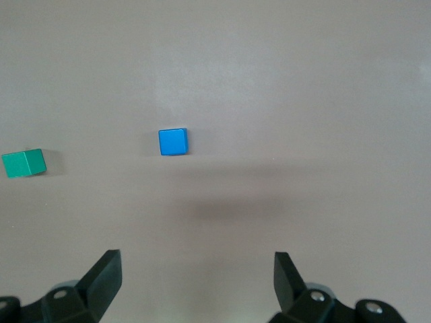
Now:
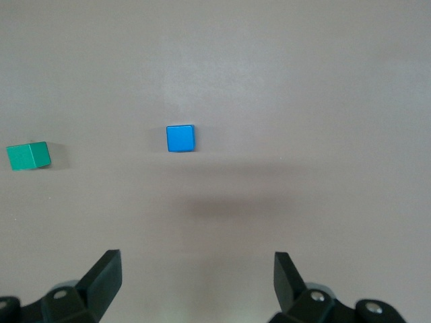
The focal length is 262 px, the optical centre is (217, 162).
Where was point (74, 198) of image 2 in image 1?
[70, 203]
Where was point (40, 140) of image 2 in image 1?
[35, 147]
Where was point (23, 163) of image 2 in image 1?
[18, 170]
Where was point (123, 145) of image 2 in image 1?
[117, 150]
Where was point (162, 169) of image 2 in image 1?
[156, 172]
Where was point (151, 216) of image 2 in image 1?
[146, 219]
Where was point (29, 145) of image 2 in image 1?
[24, 152]
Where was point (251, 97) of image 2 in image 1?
[242, 99]
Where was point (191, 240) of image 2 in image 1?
[187, 243]
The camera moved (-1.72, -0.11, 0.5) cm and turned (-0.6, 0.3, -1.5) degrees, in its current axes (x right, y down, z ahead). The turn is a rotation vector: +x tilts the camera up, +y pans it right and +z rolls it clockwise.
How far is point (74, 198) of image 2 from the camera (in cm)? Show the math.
Match in image 1: (70, 203)
Lens distortion: small
Corrected for the turn = (70, 203) rotated by (0.6, -0.3, 1.5) degrees = (67, 196)
Disparity in x = 67 - 74 = -7 px, too small to triangulate
Depth by eye ≈ 57.8 cm
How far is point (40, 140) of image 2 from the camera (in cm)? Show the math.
Match in image 1: (35, 147)
Lens distortion: small
Corrected for the turn = (35, 147) rotated by (0.6, -0.3, 1.5) degrees = (33, 139)
Disparity in x = 33 - 40 = -7 px, too small to triangulate
Depth by eye ≈ 55.6 cm
